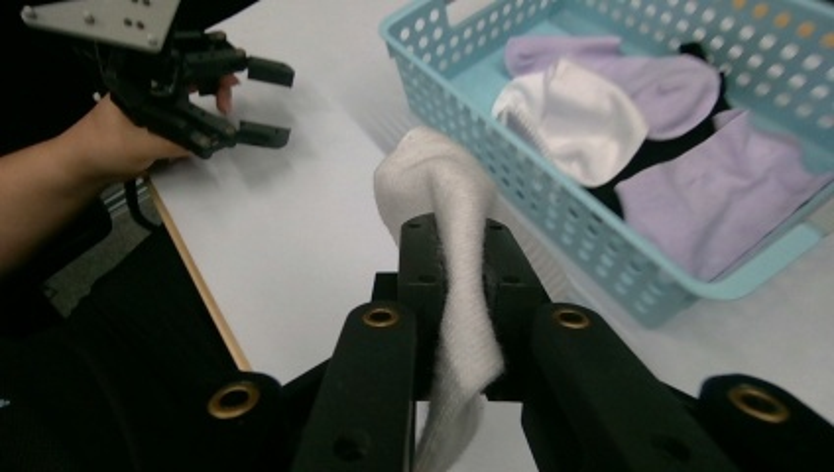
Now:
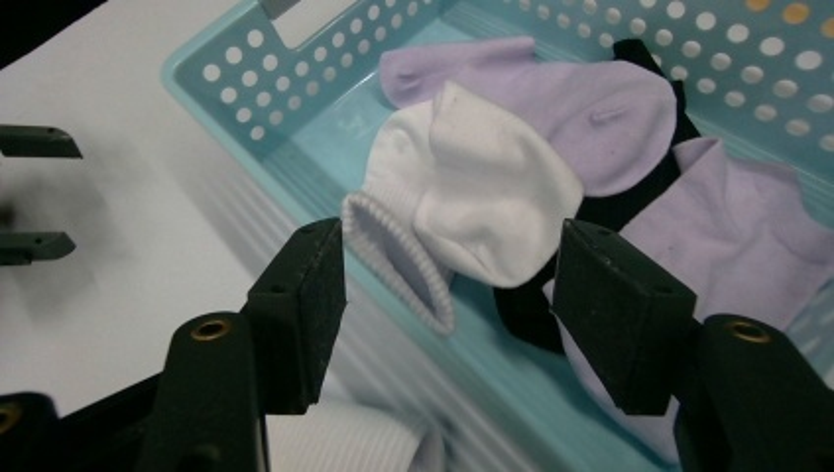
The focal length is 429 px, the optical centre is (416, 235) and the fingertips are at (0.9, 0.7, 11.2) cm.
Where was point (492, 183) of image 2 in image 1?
[585, 124]
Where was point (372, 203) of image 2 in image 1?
[520, 114]
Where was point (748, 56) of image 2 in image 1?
[773, 58]
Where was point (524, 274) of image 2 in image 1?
[603, 179]
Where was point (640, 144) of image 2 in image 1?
[690, 107]
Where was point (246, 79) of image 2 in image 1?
[421, 42]
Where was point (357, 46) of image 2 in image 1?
[490, 31]
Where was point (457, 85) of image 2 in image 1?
[567, 60]
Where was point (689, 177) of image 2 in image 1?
[721, 134]
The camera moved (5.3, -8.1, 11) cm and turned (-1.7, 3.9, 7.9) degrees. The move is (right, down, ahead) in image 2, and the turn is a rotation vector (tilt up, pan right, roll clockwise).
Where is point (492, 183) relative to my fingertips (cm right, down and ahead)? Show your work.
In image 1: (585, 124)
Lens distortion: small
Without the rotation = (585, 124) rotated by (1.7, -3.9, -7.9) degrees = (536, 93)
Disparity in y = 93 - 183 = -90 px
Pixels from centre = 93 - 235 = -142 px
Depth = (focal length * move down - pixels from centre * move ahead) / disparity = (429 * (-8.1) - (-142) * 11) / (-90) = (-3474.9 - (-1562)) / (-90) = -1912.9 / (-90) = 21.3 cm
Right of the camera = (x - centre x) * depth / focal length = (492 - 416) * 21.3 / 429 = 3.8 cm
Down from the camera = (y - centre y) * depth / focal length = (183 - 235) * 21.3 / 429 = -2.6 cm
Offset = (right, down, depth) - fingertips = (3.8, -2.6, 21.3) - (0.9, 0.7, 11.2) = (2.9, -3.3, 10.1) cm
Would closing now pinch that exact spot? no
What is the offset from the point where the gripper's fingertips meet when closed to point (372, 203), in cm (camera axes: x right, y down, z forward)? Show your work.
In image 1: (520, 114)
Lens distortion: small
Without the rotation = (520, 114) rotated by (1.7, -3.9, -7.9) degrees = (472, 91)
Disparity in y = 91 - 203 = -112 px
Pixels from centre = 91 - 235 = -144 px
Depth = (focal length * move down - pixels from centre * move ahead) / disparity = (429 * (-8.1) - (-144) * 11) / (-112) = (-3474.9 - (-1584)) / (-112) = -1890.9 / (-112) = 16.9 cm
Right of the camera = (x - centre x) * depth / focal length = (372 - 416) * 16.9 / 429 = -1.7 cm
Down from the camera = (y - centre y) * depth / focal length = (203 - 235) * 16.9 / 429 = -1.3 cm
Offset = (right, down, depth) - fingertips = (-1.7, -1.3, 16.9) - (0.9, 0.7, 11.2) = (-2.6, -2.0, 5.7) cm
Would closing now pinch that exact spot? no
